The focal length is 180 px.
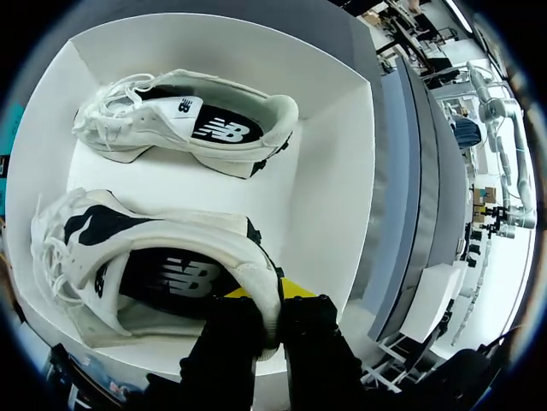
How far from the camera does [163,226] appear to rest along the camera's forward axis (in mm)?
84

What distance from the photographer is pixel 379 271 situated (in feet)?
1.780

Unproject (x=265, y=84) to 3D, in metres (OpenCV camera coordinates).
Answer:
(-0.008, -0.156, 0.186)

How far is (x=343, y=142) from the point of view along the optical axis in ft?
0.566

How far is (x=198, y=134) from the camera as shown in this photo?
174mm

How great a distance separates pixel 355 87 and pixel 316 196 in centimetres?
13.9

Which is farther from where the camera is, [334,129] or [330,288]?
[334,129]

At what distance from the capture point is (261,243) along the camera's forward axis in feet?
0.827

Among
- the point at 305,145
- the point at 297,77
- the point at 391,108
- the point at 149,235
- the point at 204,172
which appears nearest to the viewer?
the point at 149,235

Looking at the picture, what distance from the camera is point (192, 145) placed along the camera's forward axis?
0.142 metres

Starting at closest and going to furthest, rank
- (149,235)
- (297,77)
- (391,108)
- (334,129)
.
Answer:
(149,235) < (297,77) < (334,129) < (391,108)

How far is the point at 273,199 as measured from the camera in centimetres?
25.4

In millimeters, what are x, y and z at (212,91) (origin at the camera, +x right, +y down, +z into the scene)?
(-64, -128, 156)

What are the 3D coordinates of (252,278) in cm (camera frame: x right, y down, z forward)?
(-1.0, 3.4, 8.5)

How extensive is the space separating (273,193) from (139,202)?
0.187 metres

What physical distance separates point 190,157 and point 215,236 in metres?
0.166

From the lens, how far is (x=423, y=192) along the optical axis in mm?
457

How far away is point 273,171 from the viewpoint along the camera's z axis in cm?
25.3

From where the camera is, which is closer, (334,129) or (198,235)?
(198,235)

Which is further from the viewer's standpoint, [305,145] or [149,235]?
[305,145]

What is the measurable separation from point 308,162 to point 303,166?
1.4 centimetres

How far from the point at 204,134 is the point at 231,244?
14.2 cm

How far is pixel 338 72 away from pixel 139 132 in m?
0.201
